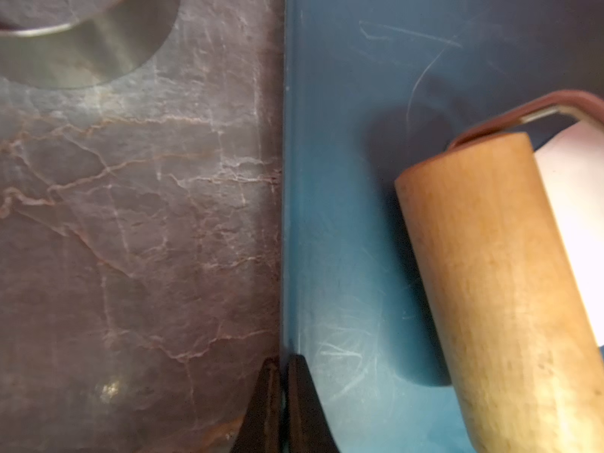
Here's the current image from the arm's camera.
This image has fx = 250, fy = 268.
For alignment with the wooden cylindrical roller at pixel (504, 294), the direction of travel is right.
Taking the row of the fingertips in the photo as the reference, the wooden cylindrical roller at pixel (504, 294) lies above it.
